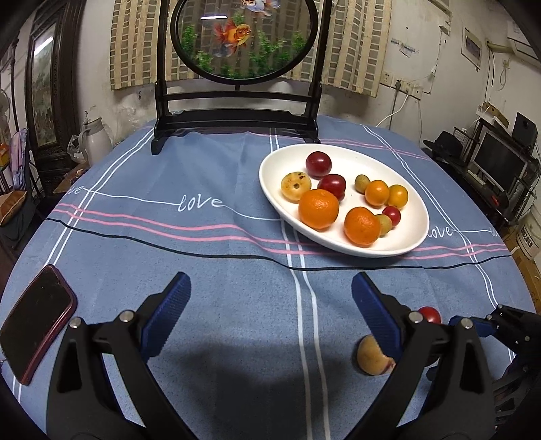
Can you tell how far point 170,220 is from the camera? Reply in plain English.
Approximately 22.9cm.

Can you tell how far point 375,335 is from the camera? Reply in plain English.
Approximately 7.7cm.

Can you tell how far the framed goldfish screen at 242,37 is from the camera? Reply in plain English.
Approximately 30.4cm.

